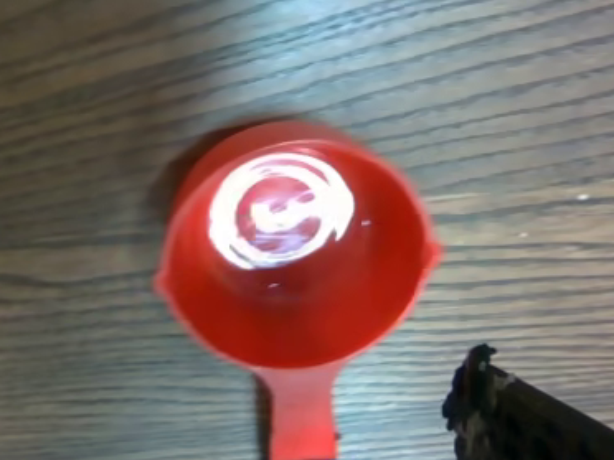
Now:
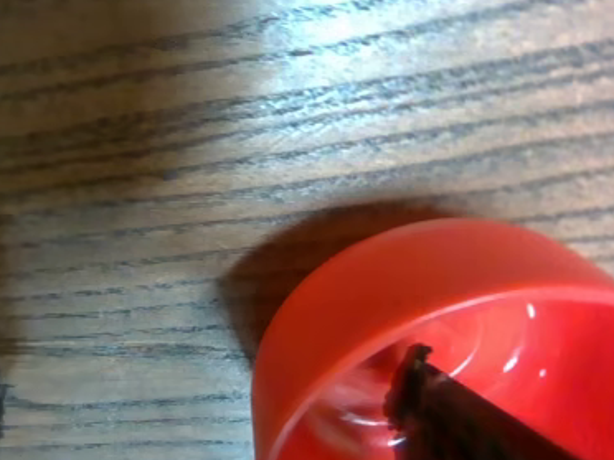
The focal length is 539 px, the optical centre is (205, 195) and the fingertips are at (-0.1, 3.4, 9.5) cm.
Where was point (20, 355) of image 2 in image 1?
[35, 249]
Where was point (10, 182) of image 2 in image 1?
[15, 134]
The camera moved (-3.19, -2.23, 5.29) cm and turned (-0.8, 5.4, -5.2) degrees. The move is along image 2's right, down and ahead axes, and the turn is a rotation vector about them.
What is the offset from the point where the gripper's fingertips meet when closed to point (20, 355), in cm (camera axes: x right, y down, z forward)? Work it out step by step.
Match in image 1: (35, 249)
Lens distortion: small
Without the rotation = (35, 249) rotated by (0.8, -5.4, 5.2) degrees = (-27, 225)
Disparity in y = 225 - 355 = -130 px
Pixels from centre = 225 - 195 = 30 px
Depth = (focal length · move down - pixels from centre · move ahead) / disparity = (539 · (-2.23) - 30 · 5.29) / (-130) = (-1201.97 - 158.7) / (-130) = -1360.67 / (-130) = 10.5 cm
Right of the camera = (x - centre x) · depth / focal length = (20 - 205) · 10.5 / 539 = -3.6 cm
Down from the camera = (y - centre y) · depth / focal length = (355 - 195) · 10.5 / 539 = 3.1 cm
Offset = (right, down, depth) - fingertips = (-3.6, 3.1, 10.5) - (-0.1, 3.4, 9.5) = (-3.5, -0.3, 1.0) cm
Would closing now pinch that exact spot? maybe
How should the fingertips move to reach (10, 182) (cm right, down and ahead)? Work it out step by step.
Match in image 1: (15, 134)
Lens distortion: small
Without the rotation = (15, 134) rotated by (0.8, -5.4, 5.2) degrees = (-38, 104)
Disparity in y = 104 - 182 = -78 px
Pixels from centre = 104 - 195 = -91 px
Depth = (focal length · move down - pixels from centre · move ahead) / disparity = (539 · (-2.23) - (-91) · 5.29) / (-78) = (-1201.97 - (-481.39)) / (-78) = -720.58 / (-78) = 9.2 cm
Right of the camera = (x - centre x) · depth / focal length = (10 - 205) · 9.2 / 539 = -3.3 cm
Down from the camera = (y - centre y) · depth / focal length = (182 - 195) · 9.2 / 539 = -0.2 cm
Offset = (right, down, depth) - fingertips = (-3.3, -0.2, 9.2) - (-0.1, 3.4, 9.5) = (-3.2, -3.6, -0.3) cm
Would closing now pinch that exact spot? no
